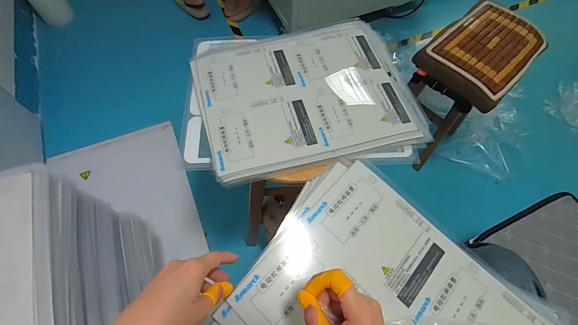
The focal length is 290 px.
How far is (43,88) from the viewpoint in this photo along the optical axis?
143.4 cm

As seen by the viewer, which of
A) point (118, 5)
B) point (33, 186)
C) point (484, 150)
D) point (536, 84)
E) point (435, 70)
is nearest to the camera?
point (33, 186)

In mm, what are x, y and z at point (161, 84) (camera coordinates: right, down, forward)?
(-818, -498, 1878)

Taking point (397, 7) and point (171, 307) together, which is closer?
point (171, 307)

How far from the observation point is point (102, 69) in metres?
1.713

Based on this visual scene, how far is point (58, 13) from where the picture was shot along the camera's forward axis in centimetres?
162.0

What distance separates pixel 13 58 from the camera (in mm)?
1353

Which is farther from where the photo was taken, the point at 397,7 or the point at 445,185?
the point at 397,7

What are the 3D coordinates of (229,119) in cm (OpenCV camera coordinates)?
(-10.8, -7.9, 53.3)

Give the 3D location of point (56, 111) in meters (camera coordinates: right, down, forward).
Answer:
(-1.188, -0.260, 1.499)

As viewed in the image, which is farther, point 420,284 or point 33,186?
point 33,186

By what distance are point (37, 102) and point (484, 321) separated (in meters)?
1.829

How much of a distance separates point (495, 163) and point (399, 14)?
926mm

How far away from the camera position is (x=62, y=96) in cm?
151.7

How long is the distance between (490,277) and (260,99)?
0.460 m

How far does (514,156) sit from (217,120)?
1.276 meters

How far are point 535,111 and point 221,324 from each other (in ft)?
5.601

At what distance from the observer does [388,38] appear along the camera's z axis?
152.1 centimetres

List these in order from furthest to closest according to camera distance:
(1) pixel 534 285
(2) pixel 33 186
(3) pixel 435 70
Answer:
(3) pixel 435 70 → (2) pixel 33 186 → (1) pixel 534 285

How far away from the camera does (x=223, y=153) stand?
1.647ft

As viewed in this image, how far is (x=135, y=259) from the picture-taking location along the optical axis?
80.5 cm

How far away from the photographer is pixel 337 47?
622 millimetres

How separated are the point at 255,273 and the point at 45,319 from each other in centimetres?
33.3
